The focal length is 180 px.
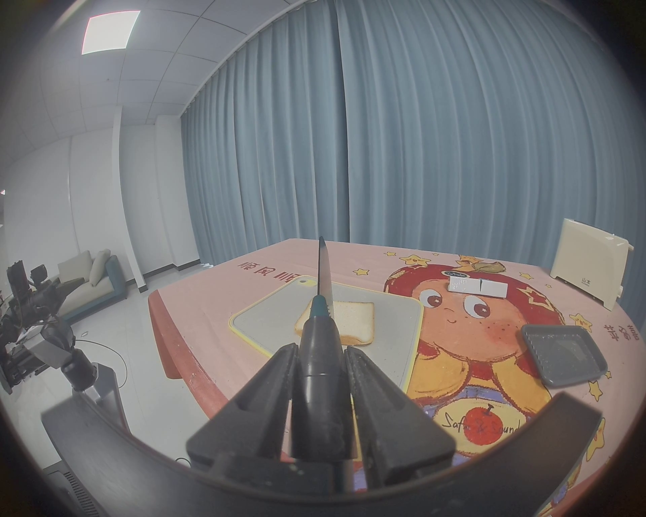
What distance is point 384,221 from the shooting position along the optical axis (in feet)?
3.263

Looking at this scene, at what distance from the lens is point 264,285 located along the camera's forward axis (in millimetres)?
358

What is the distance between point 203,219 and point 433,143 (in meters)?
2.907

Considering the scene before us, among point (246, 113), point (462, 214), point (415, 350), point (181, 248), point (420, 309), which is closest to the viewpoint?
point (415, 350)

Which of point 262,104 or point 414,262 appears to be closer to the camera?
point 414,262

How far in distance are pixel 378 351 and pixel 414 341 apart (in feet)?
0.155

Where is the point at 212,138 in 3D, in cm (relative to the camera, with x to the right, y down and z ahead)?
(-136.4, -149.0, 167.3)

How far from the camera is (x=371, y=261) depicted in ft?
1.470

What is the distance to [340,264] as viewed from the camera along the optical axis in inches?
17.68

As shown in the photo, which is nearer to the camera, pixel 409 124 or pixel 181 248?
pixel 409 124

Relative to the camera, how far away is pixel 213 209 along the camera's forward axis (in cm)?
207.2

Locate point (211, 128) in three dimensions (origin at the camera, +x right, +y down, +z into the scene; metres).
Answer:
(-1.402, -1.640, 1.642)

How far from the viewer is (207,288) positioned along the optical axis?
0.357 m

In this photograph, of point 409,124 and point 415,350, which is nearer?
point 415,350

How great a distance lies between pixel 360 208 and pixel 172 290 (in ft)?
3.287

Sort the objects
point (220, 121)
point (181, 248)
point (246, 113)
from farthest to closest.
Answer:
1. point (181, 248)
2. point (220, 121)
3. point (246, 113)

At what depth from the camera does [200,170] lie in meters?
2.015

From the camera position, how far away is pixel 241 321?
0.803ft

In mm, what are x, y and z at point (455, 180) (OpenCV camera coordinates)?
(683, -404, 722)

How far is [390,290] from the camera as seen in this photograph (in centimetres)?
30.6

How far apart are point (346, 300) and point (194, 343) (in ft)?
0.787

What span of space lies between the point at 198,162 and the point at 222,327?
2.856 metres

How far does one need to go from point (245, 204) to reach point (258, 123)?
80.2 centimetres
